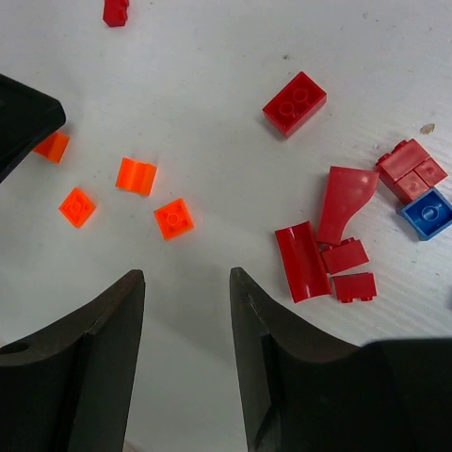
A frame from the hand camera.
Q1. How far sideways must you move the gripper to be aligned with the small orange brick @ (77, 207), in cm? Just the number. Positive means right.
A1. -6.1

Q2. how far forward along the tool axis is the tiny red lego @ (298, 101) relative to the finger tips
Answer in cm. Just the number.
A2. 6.4

Q3. For this frame, decide whether the end effector is aligned with the tiny red lego @ (298, 101) to within 3 centimetres. Answer yes or no.
A3. No

Q4. Does the end effector have to travel left to line up with the small blue brick @ (430, 214)? Answer yes or no.
A4. No

Q5. Would a 11 centimetres advance of the TCP along its approach vector fall short of the small orange brick @ (77, 207)? Answer yes or no.
A5. No

